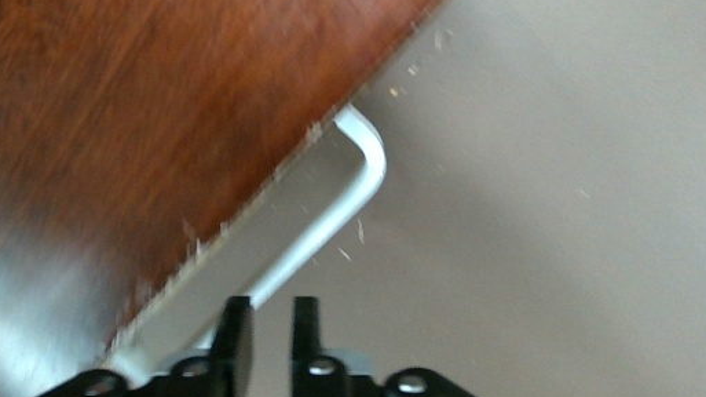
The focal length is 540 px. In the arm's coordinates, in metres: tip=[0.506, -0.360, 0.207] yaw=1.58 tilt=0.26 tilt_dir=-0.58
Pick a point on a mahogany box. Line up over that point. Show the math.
Mahogany box: pixel (105, 32)
Where the gripper would land: (333, 130)
Error right in the image ≈ -0.044 m
Error up in the image ≈ 0.091 m
Image right, in the arm's axes = (cos(yaw), sin(yaw)) = (cos(1.58), sin(1.58)) = (-0.009, 1.000)
Image up, in the arm's axes = (-sin(yaw), cos(yaw)) = (-1.000, -0.009)
Move = error right * image right + error up * image up = -0.044 * (-0.009, 1.000) + 0.091 * (-1.000, -0.009) = (-0.091, -0.045) m
Goal = tip + move = (0.506, -0.360) + (-0.091, -0.045) = (0.415, -0.405) m
Length of the move = sqrt((-0.091)^2 + (-0.045)^2) = 0.102 m
Lined up before the move (within 0.02 m)? 0.102 >= 0.02, so no
